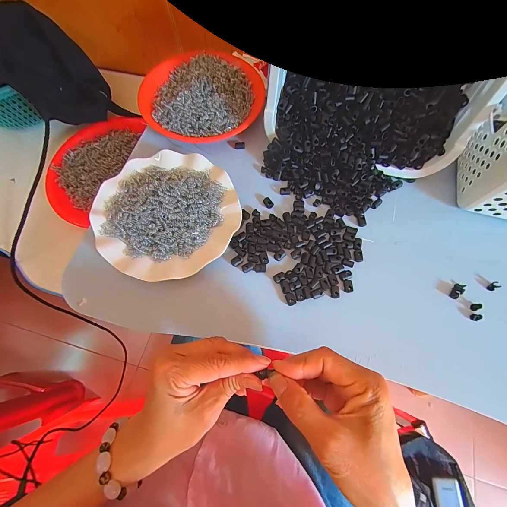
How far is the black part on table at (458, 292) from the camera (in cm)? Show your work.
Opposite edges: (460, 284), (453, 299)
Real size ≈ 2.1 cm
Size in the image = √((460 - 453)² + (299 - 284)²) = 17 px
Focal length ≈ 240 px
Depth = focal length × real size / size in the image = 240 × 2.1 / 17 = 29.6 cm
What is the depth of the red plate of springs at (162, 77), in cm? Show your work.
Opposite edges: (137, 97), (265, 97)
Real size ≈ 20.6 cm
Size in the image = 265 - 137 = 128 px
Depth = focal length × real size / size in the image = 240 × 20.6 / 128 = 38.6 cm
